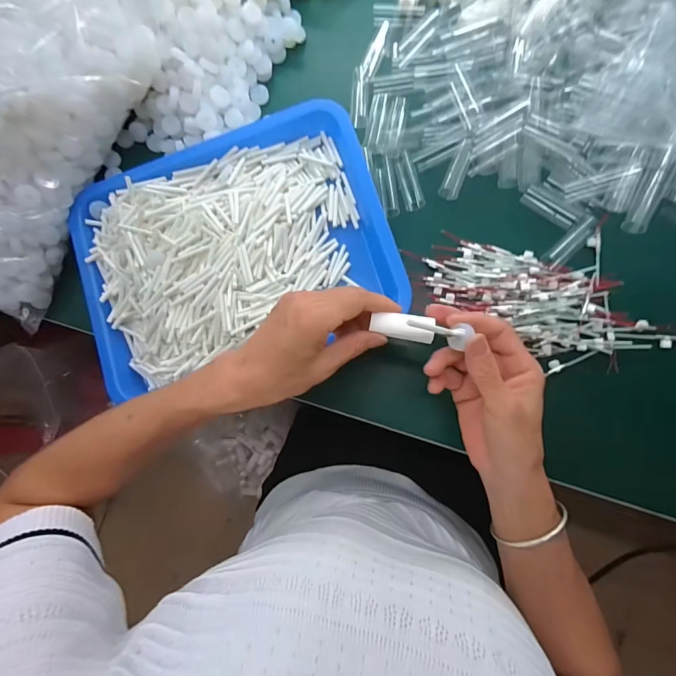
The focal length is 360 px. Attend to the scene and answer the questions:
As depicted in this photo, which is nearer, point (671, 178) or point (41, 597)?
point (41, 597)

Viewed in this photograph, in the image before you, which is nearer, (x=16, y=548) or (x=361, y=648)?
(x=361, y=648)

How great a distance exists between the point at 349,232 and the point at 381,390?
180 mm

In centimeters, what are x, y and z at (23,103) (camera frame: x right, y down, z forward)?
(-29.2, -21.7, 33.8)

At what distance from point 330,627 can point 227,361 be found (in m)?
0.19

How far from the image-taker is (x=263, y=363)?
261 millimetres

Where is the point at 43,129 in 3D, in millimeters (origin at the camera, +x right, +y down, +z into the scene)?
(-291, -205, 359)

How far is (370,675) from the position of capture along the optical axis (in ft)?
0.69

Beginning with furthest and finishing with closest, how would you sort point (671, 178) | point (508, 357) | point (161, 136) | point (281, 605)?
point (161, 136)
point (671, 178)
point (508, 357)
point (281, 605)

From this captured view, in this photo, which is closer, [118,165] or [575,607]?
[575,607]

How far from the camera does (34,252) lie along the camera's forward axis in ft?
1.28

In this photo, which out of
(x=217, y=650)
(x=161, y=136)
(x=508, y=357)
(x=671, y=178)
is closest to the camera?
(x=217, y=650)

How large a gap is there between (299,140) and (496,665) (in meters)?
0.49

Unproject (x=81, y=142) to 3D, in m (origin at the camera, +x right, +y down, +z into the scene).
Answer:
(-0.271, -0.206, 0.385)

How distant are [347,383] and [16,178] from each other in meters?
0.40

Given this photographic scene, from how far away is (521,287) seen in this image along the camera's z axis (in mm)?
356

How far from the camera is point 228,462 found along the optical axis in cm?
95.8

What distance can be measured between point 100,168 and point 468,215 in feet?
1.40

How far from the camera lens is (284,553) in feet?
0.92

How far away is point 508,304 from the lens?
358 mm

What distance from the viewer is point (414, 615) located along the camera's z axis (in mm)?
247

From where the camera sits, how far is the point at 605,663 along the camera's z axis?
29.2cm

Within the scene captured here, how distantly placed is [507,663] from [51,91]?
597 mm
